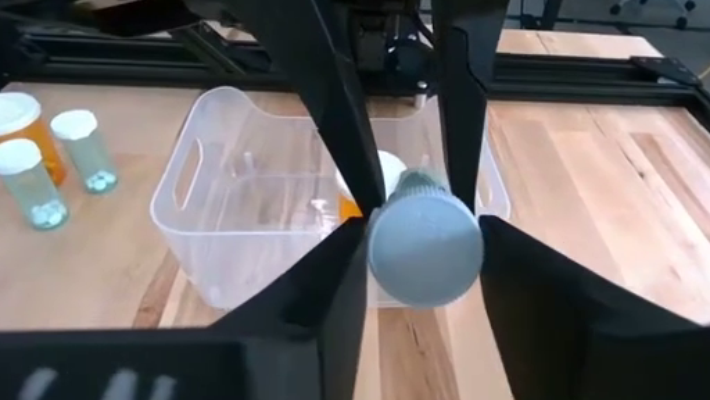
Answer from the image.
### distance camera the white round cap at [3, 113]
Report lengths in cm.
That's 30.0 centimetres.

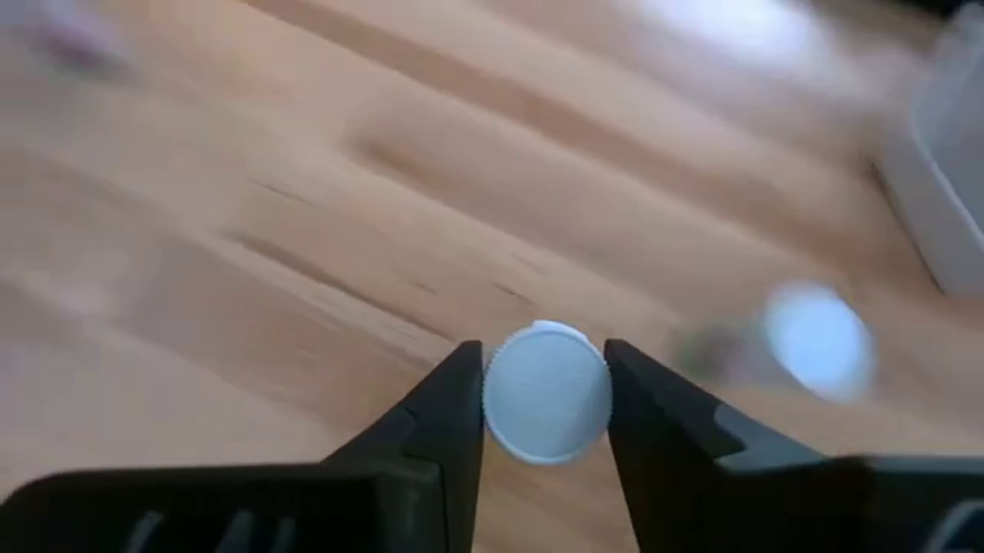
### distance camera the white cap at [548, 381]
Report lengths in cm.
That's 9.2 centimetres.

